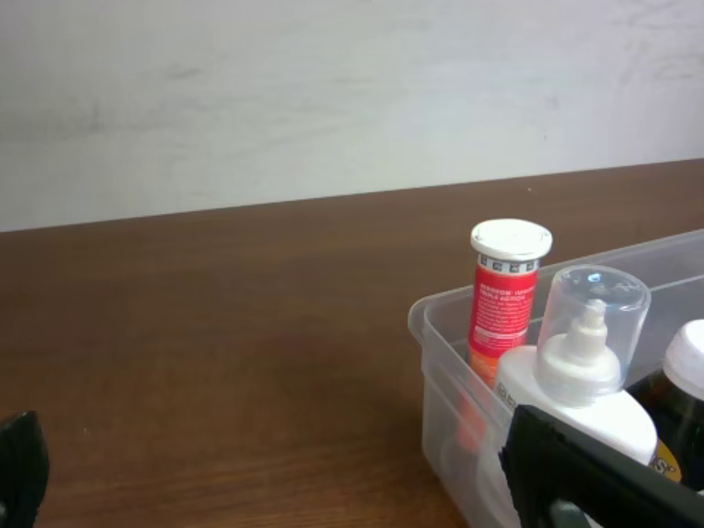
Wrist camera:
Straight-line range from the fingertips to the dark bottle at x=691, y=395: 7.5 inches.
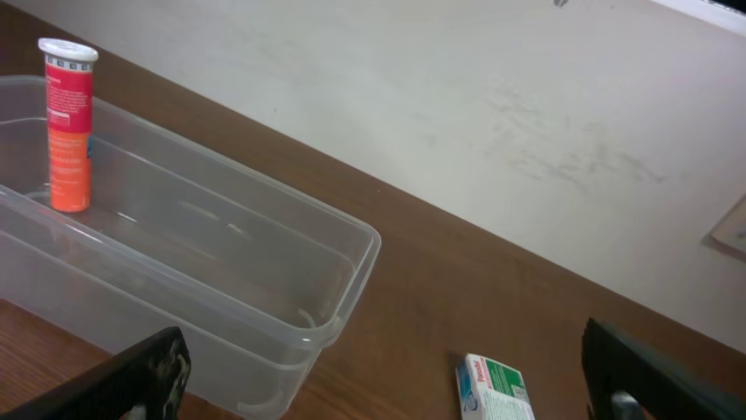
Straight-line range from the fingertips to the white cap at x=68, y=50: 12.5 inches.
